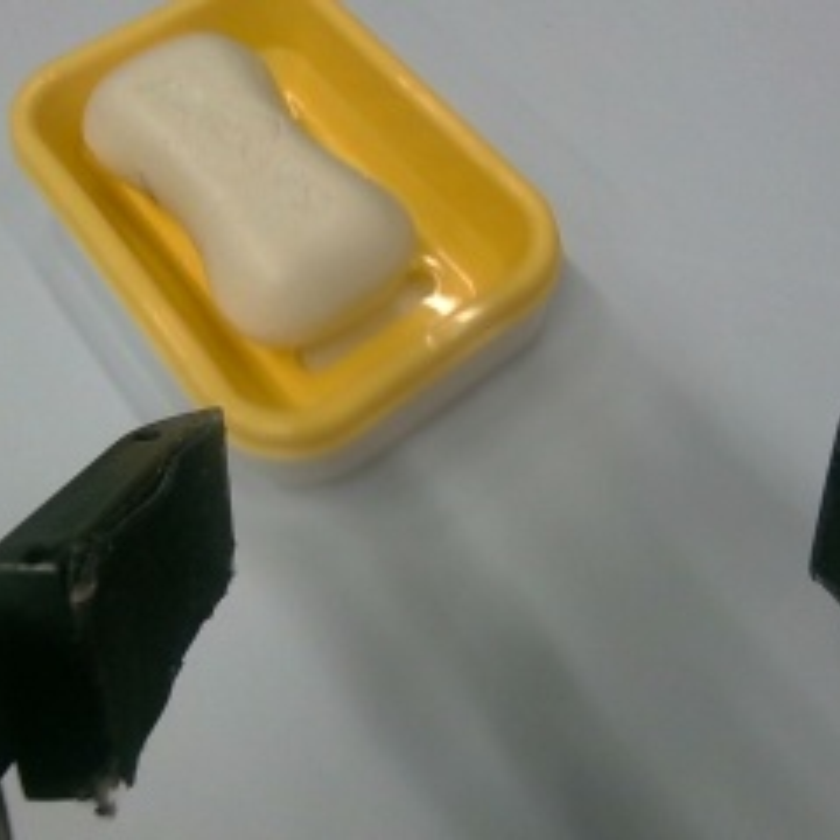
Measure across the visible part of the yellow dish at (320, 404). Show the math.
Physical span: about 9.2 cm
Edge pixels: (135, 314), (434, 95)
Apparent span = sqrt((434 - 135)^2 + (314 - 95)^2) = 371 px
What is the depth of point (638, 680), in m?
0.176
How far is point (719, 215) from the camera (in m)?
0.227
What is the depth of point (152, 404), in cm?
19.8
